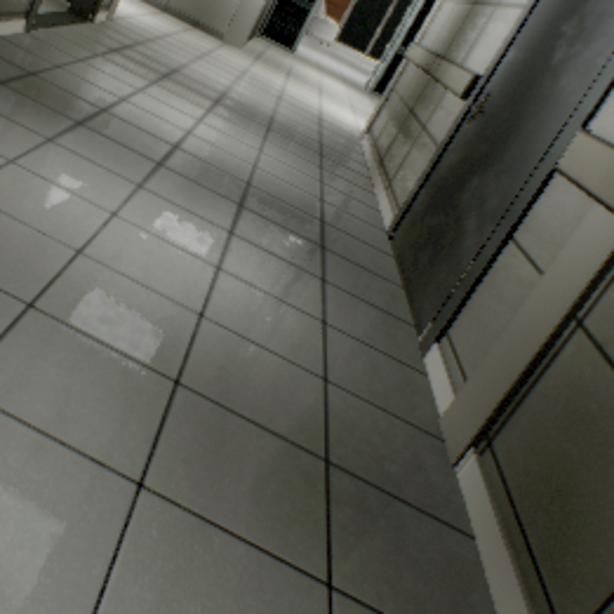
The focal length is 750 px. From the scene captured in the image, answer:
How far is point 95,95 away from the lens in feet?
15.0

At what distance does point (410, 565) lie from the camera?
2155 millimetres

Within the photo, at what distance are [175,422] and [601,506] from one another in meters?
1.06

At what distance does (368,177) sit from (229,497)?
4975 mm

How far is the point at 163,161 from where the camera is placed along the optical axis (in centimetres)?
409

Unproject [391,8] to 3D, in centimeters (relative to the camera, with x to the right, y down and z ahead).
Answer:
(272, -1026, 2562)

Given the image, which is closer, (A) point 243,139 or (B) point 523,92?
(B) point 523,92

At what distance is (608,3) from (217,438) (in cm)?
266

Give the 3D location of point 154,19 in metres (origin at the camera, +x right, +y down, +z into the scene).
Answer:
(-1.96, -3.67, 9.04)

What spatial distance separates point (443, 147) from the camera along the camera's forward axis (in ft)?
16.0

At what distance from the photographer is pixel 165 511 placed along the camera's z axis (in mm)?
1786

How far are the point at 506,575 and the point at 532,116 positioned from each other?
2.22 m

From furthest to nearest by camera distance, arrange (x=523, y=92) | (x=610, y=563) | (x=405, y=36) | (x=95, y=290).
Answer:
(x=405, y=36)
(x=523, y=92)
(x=95, y=290)
(x=610, y=563)

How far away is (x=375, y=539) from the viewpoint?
2163mm

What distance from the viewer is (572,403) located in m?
2.35

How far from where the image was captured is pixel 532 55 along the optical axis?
4114 millimetres

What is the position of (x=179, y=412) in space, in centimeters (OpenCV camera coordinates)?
(-37, 29, 215)

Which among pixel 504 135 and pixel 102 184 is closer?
pixel 102 184

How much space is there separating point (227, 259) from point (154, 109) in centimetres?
218

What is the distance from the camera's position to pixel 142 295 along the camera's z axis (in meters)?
2.62

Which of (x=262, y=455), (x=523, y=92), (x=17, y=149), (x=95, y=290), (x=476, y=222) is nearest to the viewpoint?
(x=262, y=455)

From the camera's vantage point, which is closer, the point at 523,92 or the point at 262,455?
the point at 262,455

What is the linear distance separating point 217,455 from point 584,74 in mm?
2333
